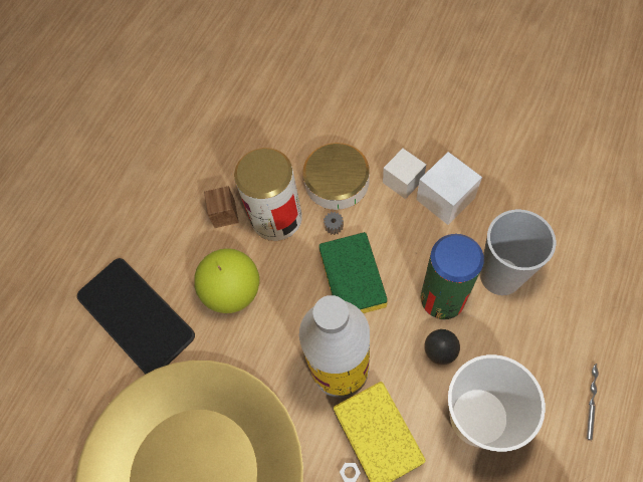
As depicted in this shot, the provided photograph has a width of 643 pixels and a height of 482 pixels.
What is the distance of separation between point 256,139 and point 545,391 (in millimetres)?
487

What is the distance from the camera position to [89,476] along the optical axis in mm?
660

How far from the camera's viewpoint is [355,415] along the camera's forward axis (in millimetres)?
659

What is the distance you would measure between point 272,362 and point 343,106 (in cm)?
37.0

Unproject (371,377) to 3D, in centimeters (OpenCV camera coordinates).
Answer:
(5.7, 15.6, 70.4)

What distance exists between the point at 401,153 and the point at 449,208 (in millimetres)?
98

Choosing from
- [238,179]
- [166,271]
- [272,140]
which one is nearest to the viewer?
[238,179]

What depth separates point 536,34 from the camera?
2.926 feet

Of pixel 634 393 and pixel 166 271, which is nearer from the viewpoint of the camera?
pixel 634 393

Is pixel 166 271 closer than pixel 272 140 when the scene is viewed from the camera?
Yes

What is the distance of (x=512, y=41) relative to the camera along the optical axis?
889 mm

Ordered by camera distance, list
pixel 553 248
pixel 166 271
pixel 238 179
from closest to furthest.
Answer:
1. pixel 553 248
2. pixel 238 179
3. pixel 166 271

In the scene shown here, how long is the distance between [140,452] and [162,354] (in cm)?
11.0

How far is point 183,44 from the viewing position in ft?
3.046

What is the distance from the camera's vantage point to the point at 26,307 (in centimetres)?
76.7

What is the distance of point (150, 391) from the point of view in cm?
69.6

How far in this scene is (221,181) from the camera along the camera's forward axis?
0.825 meters

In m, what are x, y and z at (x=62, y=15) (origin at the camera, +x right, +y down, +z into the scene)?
(-0.409, -0.357, 0.970)

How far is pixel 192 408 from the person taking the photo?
0.698 m

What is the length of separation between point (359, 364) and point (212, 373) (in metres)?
0.200

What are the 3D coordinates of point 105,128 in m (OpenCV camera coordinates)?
(-0.307, -0.161, 0.874)

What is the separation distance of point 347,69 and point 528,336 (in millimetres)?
449
